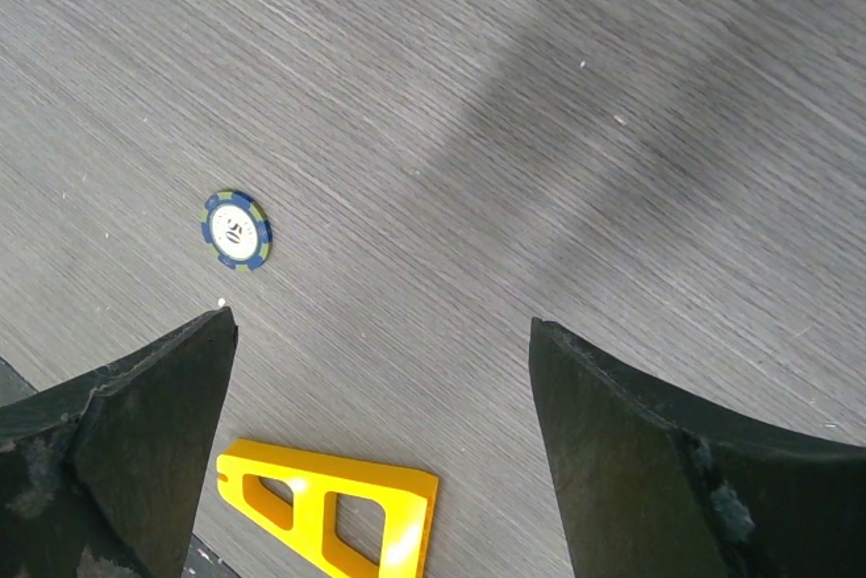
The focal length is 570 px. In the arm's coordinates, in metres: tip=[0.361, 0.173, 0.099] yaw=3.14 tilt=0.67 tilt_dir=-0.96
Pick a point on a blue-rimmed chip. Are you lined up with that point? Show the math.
Blue-rimmed chip: at (233, 221)
Where the gripper would land if it went straight down: (472, 238)
Gap right in the picture: about -0.115 m
Gap up in the picture: about -0.007 m, ignoring height (the point only appears above the landing spot because of the viewpoint)
Picture right, in the arm's axes = (cos(yaw), sin(yaw)) = (cos(3.14), sin(3.14)) = (-1.000, 0.002)
Picture up, in the arm's axes = (-sin(yaw), cos(yaw)) = (-0.002, -1.000)
Move = gap right * picture right + gap up * picture up = -0.115 * (-1.000, 0.002) + (-0.007) * (-0.002, -1.000) = (0.115, 0.007) m
Goal = tip + move = (0.361, 0.173) + (0.115, 0.007) = (0.476, 0.180) m
Distance to move = sqrt(0.115^2 + 0.007^2) = 0.115 m
Lined up (within 0.02 m)? 0.115 >= 0.02, so no
